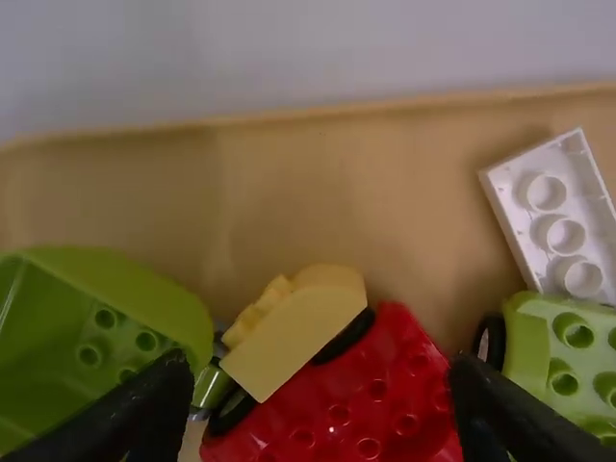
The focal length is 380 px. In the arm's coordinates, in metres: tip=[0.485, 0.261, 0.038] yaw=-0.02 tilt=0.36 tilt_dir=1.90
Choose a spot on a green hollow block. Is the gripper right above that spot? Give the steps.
Green hollow block: pixel (116, 328)
Where the gripper would land: (327, 336)
Gap right in the picture ≈ -0.067 m
Gap up in the picture ≈ 0.003 m
Picture right, in the arm's axes = (cos(yaw), sin(yaw)) = (cos(-0.02), sin(-0.02)) = (1.000, -0.020)
Picture up, in the arm's axes = (-sin(yaw), cos(yaw)) = (0.020, 1.000)
Move = gap right × picture right + gap up × picture up = -0.067 × (1.000, -0.020) + 0.003 × (0.020, 1.000) = (-0.067, 0.004) m
Target = tip + move = (0.485, 0.261) + (-0.067, 0.004) = (0.418, 0.265) m
Distance to move = √((-0.067)² + 0.004²) = 0.067 m
Lined up (within 0.02 m)? 0.067 ≥ 0.02, so no
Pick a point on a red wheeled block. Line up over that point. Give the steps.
Red wheeled block: pixel (361, 409)
Where the gripper would land: (327, 336)
Gap right in the picture ≈ 0.011 m
Gap up in the picture ≈ -0.026 m
Picture right, in the arm's axes = (cos(yaw), sin(yaw)) = (cos(-0.02), sin(-0.02)) = (1.000, -0.020)
Picture up, in the arm's axes = (-sin(yaw), cos(yaw)) = (0.020, 1.000)
Move = gap right × picture right + gap up × picture up = 0.011 × (1.000, -0.020) + (-0.026) × (0.020, 1.000) = (0.010, -0.026) m
Target = tip + move = (0.485, 0.261) + (0.010, -0.026) = (0.495, 0.235) m
Distance to move = √(0.010² + (-0.026)²) = 0.028 m
Lined up to begin with (within 0.02 m)? 0.028 ≥ 0.02, so no
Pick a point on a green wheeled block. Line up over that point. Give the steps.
Green wheeled block: pixel (568, 357)
Where the gripper would land: (327, 336)
Gap right in the picture ≈ 0.074 m
Gap up in the picture ≈ -0.006 m
Picture right, in the arm's axes = (cos(yaw), sin(yaw)) = (cos(-0.02), sin(-0.02)) = (1.000, -0.020)
Picture up, in the arm's axes = (-sin(yaw), cos(yaw)) = (0.020, 1.000)
Move = gap right × picture right + gap up × picture up = 0.074 × (1.000, -0.020) + (-0.006) × (0.020, 1.000) = (0.074, -0.007) m
Target = tip + move = (0.485, 0.261) + (0.074, -0.007) = (0.559, 0.254) m
Distance to move = √(0.074² + (-0.007)²) = 0.074 m
Lined up to begin with (within 0.02 m)? 0.074 ≥ 0.02, so no
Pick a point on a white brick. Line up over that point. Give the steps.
White brick: pixel (558, 217)
Where the gripper would land: (327, 336)
Gap right in the picture ≈ 0.074 m
Gap up in the picture ≈ 0.036 m
Picture right, in the arm's axes = (cos(yaw), sin(yaw)) = (cos(-0.02), sin(-0.02)) = (1.000, -0.020)
Picture up, in the arm's axes = (-sin(yaw), cos(yaw)) = (0.020, 1.000)
Move = gap right × picture right + gap up × picture up = 0.074 × (1.000, -0.020) + 0.036 × (0.020, 1.000) = (0.075, 0.035) m
Target = tip + move = (0.485, 0.261) + (0.075, 0.035) = (0.560, 0.296) m
Distance to move = √(0.075² + 0.035²) = 0.083 m
Lined up to begin with (within 0.02 m)? 0.083 ≥ 0.02, so no
